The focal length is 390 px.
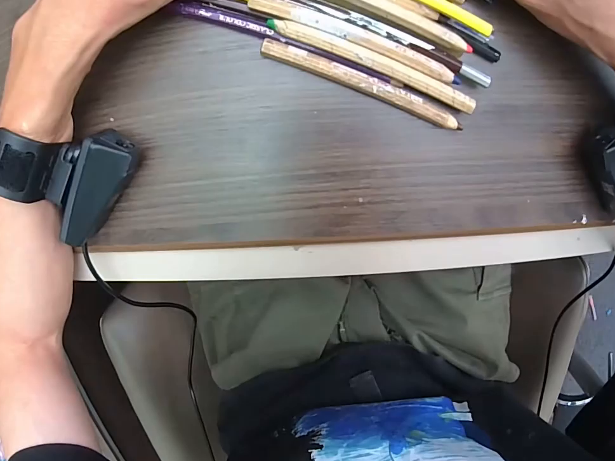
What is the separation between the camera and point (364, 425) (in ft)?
0.913

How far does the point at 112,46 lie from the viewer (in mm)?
198

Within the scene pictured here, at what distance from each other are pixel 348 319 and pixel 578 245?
25.2 cm

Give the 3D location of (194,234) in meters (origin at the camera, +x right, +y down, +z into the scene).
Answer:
(-0.071, 0.003, 0.237)

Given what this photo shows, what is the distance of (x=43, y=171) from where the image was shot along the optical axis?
174 millimetres

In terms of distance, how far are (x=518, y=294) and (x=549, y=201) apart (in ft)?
0.776

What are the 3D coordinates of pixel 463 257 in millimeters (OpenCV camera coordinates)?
(105, 18, 249)

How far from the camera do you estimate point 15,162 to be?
0.513ft

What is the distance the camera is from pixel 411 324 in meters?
0.396

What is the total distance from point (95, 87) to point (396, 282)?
1.097 feet

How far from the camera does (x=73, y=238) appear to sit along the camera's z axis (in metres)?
0.202

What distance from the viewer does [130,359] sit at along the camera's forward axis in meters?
0.417

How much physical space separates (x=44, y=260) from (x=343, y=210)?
7.36 inches

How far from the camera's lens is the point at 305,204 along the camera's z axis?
229mm

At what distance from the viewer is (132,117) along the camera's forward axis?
21.3 cm

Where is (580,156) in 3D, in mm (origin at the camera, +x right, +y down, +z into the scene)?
(186, -50, 214)
